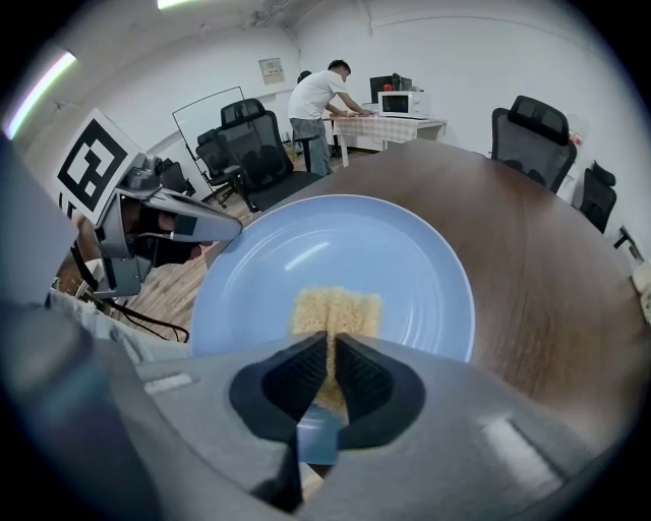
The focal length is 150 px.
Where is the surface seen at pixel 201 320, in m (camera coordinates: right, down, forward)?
(-0.127, 0.064, 0.123)

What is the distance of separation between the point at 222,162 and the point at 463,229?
305.3 centimetres

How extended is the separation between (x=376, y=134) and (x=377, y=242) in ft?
5.65

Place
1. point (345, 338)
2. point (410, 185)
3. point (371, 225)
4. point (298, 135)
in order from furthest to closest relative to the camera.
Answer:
point (298, 135) > point (410, 185) > point (371, 225) > point (345, 338)

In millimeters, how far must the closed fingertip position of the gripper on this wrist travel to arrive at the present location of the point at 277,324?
56

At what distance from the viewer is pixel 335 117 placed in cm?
155.0

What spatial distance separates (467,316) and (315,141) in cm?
165.5

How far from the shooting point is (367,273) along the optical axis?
160 mm

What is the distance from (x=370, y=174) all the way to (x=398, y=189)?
83 mm

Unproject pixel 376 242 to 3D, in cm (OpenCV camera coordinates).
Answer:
(5.7, -1.5, 17.8)

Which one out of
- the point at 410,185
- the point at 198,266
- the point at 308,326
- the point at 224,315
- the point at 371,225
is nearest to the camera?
the point at 308,326

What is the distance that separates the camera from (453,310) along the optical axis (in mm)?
99

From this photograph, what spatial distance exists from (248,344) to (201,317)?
0.182 ft

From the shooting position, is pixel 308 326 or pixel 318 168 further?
pixel 318 168

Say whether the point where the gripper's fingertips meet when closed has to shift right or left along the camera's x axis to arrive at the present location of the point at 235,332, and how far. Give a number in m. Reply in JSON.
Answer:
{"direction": "left", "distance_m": 0.086}

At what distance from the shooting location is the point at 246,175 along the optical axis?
1.06 metres

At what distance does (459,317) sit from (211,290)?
0.773 ft

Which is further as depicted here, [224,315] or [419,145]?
[419,145]

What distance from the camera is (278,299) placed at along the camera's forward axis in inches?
6.13

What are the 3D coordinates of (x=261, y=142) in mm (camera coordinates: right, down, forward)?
(-534, -901, 1019)

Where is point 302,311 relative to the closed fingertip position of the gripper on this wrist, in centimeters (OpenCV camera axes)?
(-1.5, -0.6, 1.7)

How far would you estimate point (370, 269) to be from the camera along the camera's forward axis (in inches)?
6.40

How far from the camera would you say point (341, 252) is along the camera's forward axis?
0.18m

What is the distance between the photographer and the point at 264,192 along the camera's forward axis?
1093 millimetres

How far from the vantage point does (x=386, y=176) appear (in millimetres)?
288

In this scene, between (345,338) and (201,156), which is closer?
(345,338)

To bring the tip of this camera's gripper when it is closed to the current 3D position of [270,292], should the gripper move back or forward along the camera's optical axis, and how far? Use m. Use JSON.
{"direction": "forward", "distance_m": 0.055}
